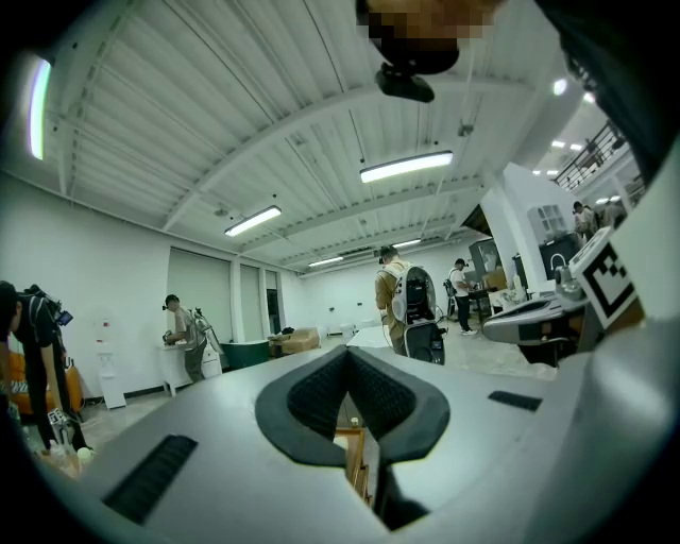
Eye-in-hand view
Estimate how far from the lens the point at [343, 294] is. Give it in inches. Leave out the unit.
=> 194.0
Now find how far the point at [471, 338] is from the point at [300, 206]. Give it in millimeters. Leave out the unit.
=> 3954
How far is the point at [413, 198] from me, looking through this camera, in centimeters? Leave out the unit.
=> 248.9
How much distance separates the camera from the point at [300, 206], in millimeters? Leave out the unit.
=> 2552
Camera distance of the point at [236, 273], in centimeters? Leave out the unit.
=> 344.4
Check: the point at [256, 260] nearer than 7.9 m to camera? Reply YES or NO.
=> YES
